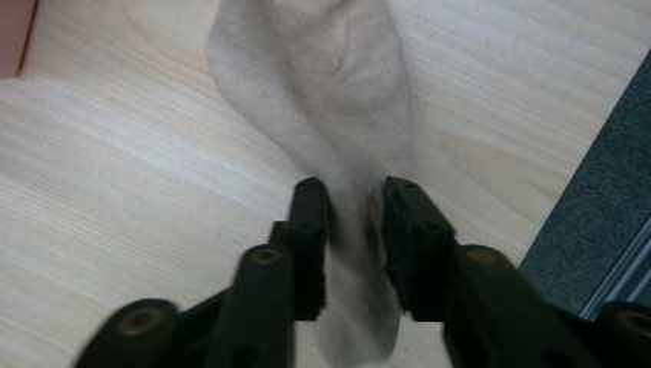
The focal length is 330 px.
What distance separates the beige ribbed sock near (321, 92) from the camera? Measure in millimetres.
122
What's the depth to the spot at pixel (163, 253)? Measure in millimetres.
163
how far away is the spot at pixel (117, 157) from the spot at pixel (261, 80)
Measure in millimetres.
91
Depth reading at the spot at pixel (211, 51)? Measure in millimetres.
119
